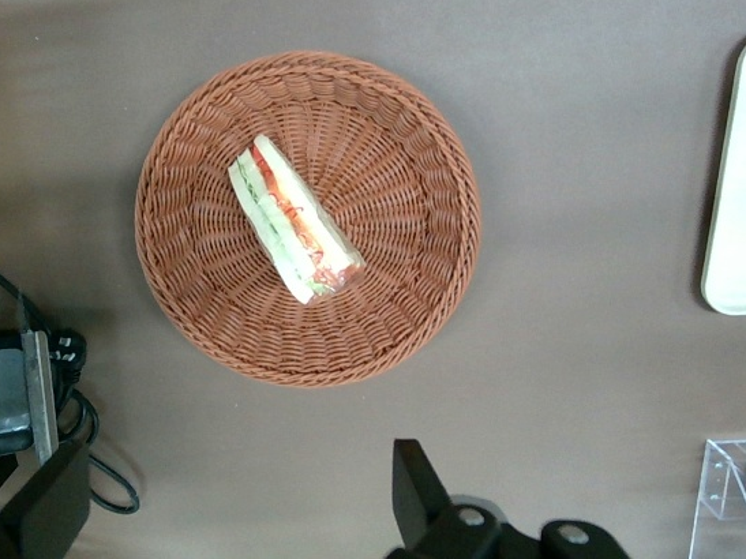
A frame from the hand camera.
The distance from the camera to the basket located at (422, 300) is 47.7 cm.
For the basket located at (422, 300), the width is 29.1 cm.
